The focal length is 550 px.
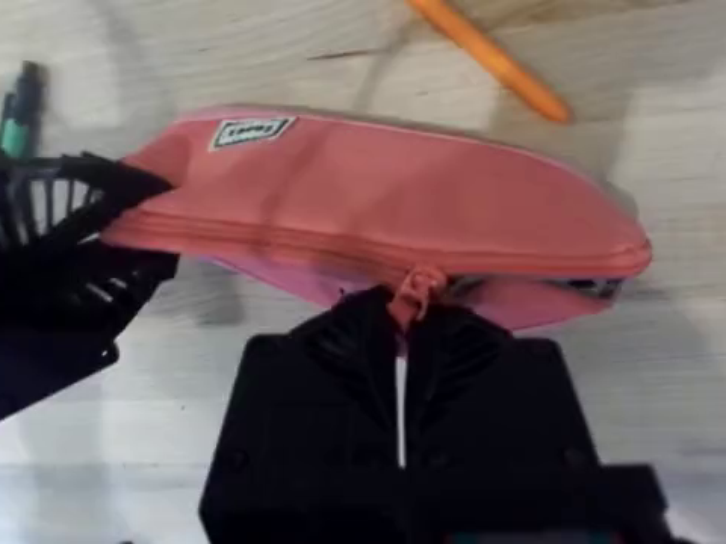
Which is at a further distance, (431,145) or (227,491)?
(431,145)

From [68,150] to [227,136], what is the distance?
0.403 feet

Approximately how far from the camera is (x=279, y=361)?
0.143m

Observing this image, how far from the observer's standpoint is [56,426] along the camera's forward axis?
0.375 metres

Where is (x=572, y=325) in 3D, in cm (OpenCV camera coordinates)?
(10.8, 2.8, 28.0)

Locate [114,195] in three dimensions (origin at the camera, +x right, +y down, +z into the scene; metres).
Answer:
(-0.094, -0.029, 0.217)

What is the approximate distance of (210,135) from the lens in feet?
0.819

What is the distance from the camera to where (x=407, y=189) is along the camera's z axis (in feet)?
0.678

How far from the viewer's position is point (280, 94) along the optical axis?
10.96 inches

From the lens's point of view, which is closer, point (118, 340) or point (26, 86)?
point (26, 86)

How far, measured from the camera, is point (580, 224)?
20.7 cm

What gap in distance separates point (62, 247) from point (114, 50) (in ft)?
0.431

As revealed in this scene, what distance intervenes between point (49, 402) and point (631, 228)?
0.359 m

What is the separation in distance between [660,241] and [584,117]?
2.77 inches

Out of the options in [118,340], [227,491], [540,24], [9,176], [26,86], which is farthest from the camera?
[118,340]

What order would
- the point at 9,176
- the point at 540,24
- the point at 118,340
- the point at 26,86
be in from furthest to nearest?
the point at 118,340, the point at 26,86, the point at 540,24, the point at 9,176

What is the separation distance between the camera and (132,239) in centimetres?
22.1

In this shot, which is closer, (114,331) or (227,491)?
(227,491)

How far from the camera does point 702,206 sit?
250 millimetres

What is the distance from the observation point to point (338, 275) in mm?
211

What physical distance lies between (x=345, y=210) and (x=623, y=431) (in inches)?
7.81

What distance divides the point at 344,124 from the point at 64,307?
0.436 feet

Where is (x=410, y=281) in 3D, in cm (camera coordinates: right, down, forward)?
(1.7, 0.4, 20.0)
